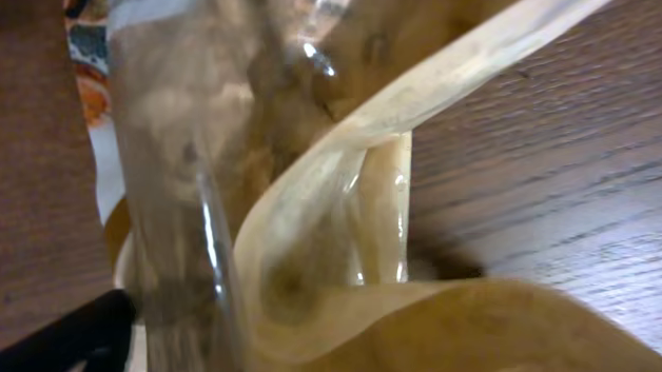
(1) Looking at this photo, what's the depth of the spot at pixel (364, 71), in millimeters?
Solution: 91 millimeters.
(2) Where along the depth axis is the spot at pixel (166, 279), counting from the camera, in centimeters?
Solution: 9.5 centimeters.
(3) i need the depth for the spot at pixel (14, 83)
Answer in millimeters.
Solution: 95 millimeters.
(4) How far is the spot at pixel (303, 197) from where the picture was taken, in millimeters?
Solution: 94 millimeters.
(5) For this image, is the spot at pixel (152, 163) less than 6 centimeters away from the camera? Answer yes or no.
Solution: No.
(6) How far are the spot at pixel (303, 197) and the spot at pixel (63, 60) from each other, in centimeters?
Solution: 7.7 centimeters.
